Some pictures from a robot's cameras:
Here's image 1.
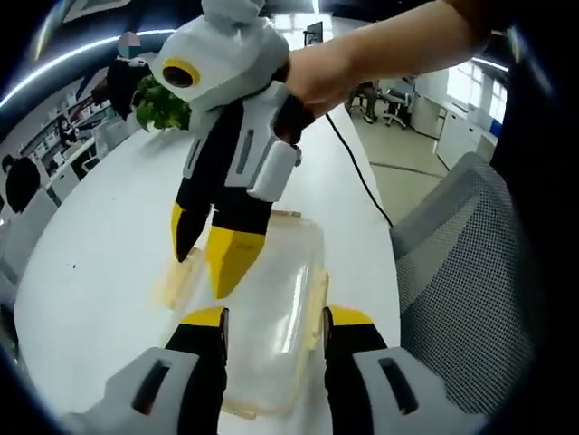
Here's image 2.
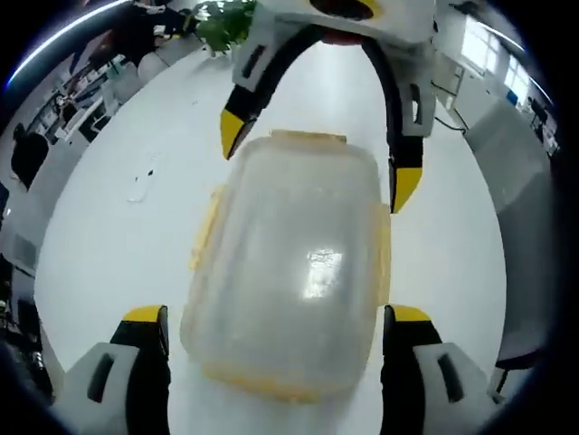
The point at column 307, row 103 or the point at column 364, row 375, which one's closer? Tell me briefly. The point at column 364, row 375 is in front.
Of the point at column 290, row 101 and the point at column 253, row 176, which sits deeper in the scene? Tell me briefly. I'd go with the point at column 290, row 101.
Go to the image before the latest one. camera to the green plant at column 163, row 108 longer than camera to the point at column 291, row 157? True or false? True
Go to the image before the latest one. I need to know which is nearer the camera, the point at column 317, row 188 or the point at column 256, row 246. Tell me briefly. The point at column 256, row 246 is nearer.
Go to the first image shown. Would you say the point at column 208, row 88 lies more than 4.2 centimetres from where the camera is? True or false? True
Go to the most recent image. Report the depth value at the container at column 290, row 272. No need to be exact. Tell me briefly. I'd estimate 19 centimetres.
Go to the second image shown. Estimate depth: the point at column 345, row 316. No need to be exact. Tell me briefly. Close to 16 centimetres.
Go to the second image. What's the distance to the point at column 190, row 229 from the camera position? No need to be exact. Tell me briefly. The camera is 20 centimetres from the point at column 190, row 229.
